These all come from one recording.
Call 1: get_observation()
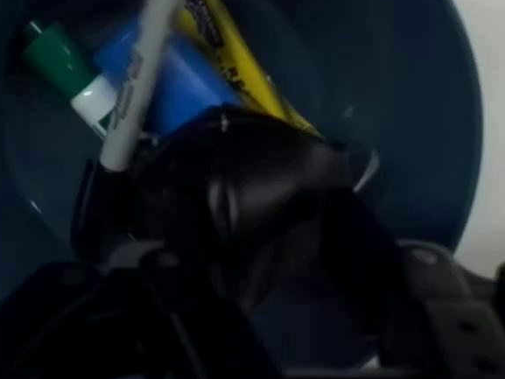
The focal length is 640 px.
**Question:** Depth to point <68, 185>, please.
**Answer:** 237 millimetres

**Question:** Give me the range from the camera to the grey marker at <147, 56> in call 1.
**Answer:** 196 millimetres

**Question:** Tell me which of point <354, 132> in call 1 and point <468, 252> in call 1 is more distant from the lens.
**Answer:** point <468, 252> in call 1

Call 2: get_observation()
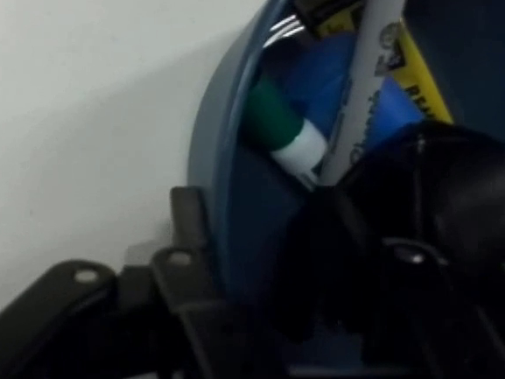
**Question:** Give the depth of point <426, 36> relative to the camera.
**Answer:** 237 millimetres

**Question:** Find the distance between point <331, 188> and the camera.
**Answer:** 167 millimetres

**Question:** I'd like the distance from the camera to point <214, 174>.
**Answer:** 141 millimetres

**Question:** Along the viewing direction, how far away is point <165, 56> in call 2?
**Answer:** 195 millimetres

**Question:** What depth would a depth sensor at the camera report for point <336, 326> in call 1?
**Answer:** 237 millimetres

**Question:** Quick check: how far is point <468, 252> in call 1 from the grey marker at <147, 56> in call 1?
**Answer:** 169 millimetres

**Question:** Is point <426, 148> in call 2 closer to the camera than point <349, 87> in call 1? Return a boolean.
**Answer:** true

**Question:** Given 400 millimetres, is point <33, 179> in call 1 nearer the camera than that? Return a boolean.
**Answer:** true

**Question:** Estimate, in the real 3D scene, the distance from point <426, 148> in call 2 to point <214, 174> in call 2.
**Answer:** 57 millimetres

